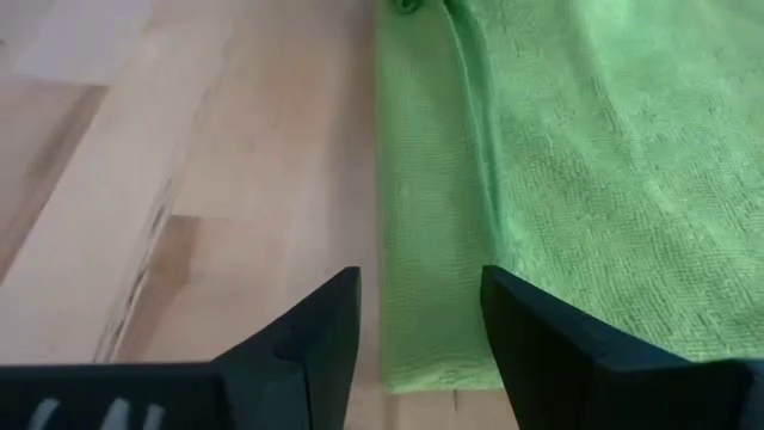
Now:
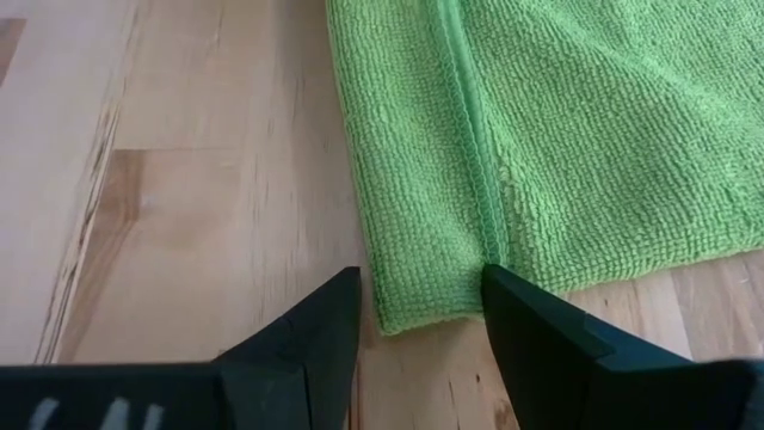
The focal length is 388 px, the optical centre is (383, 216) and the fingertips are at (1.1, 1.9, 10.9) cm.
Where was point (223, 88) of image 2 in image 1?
[275, 171]
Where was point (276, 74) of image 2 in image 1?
[323, 164]
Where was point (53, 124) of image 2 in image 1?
[119, 184]
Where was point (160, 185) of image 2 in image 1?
[210, 254]
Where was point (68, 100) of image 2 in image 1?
[136, 163]
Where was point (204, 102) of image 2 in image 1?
[257, 180]
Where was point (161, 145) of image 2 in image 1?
[214, 215]
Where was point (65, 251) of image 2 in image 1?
[115, 306]
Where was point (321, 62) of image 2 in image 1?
[364, 158]
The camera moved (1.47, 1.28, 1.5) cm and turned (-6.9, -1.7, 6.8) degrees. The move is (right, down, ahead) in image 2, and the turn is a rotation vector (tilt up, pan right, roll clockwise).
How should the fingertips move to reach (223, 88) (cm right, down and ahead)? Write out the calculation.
Match in image 1: (275, 171)
Lens distortion: small
With the camera's turn undone = (275, 171) rotated by (6.9, 1.7, -6.8) degrees = (278, 136)
Shift in x = 278 - 223 = 55 px
Pixels from centre = 278 - 383 = -105 px
Depth = (focal length × move right - pixels from centre × move ahead) / shift = (388 × 1.47 - (-105) × 1.5) / 55 = (570.36 - (-157.5)) / 55 = 727.86 / 55 = 13.2 cm
Right of the camera = (x - centre x) × depth / focal length = (223 - 383) × 13.2 / 388 = -5.4 cm
Down from the camera = (y - centre y) × depth / focal length = (88 - 216) × 13.2 / 388 = -4.4 cm
From the fingertips = (right, down, depth) - fingertips = (-5.4, -4.4, 13.2) - (1.1, 1.9, 10.9) = (-6.5, -6.3, 2.3) cm
If I closed now, would that point be between the fingertips? no
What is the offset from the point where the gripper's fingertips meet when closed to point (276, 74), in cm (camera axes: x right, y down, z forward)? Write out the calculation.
Match in image 1: (323, 164)
Lens distortion: small
With the camera's turn undone = (323, 164) rotated by (6.9, 1.7, -6.8) degrees = (325, 123)
Shift in x = 325 - 276 = 49 px
Pixels from centre = 325 - 383 = -58 px
Depth = (focal length × move right - pixels from centre × move ahead) / shift = (388 × 1.47 - (-58) × 1.5) / 49 = (570.36 - (-87)) / 49 = 657.36 / 49 = 13.4 cm
Right of the camera = (x - centre x) × depth / focal length = (276 - 383) × 13.4 / 388 = -3.7 cm
Down from the camera = (y - centre y) × depth / focal length = (74 - 216) × 13.4 / 388 = -4.9 cm
From the fingertips = (right, down, depth) - fingertips = (-3.7, -4.9, 13.4) - (1.1, 1.9, 10.9) = (-4.8, -6.8, 2.5) cm
If I closed now, would that point be between the fingertips? no
